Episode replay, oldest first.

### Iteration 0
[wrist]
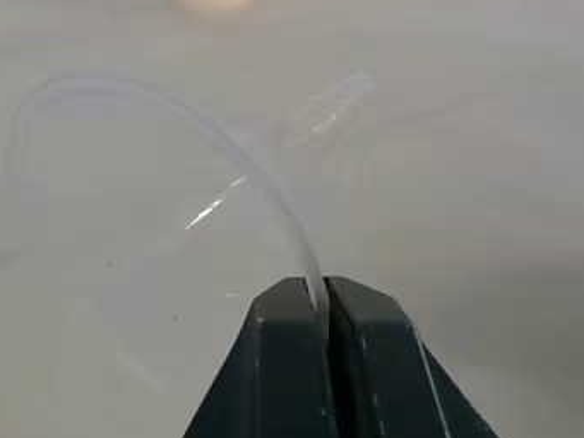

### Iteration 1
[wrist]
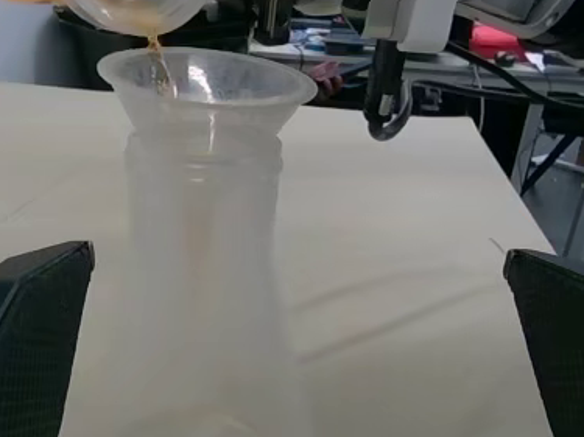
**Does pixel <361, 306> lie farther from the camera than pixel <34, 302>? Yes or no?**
yes

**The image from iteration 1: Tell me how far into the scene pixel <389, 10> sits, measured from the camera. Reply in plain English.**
Its depth is about 22.0 cm.

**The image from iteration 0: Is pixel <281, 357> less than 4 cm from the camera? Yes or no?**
no

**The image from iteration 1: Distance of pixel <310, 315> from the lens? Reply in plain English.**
Estimated at 34.6 cm.

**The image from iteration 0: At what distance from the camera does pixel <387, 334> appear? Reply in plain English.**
Maybe 7.4 cm.

